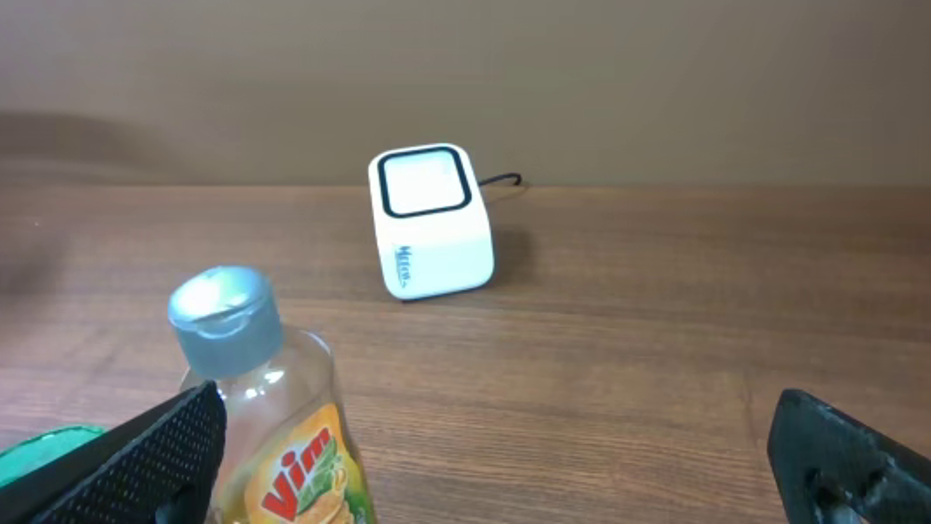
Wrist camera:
### I want to know the distance between the gripper fingertips and the bottle. (in centimetres) Spell it out.
thirteen centimetres

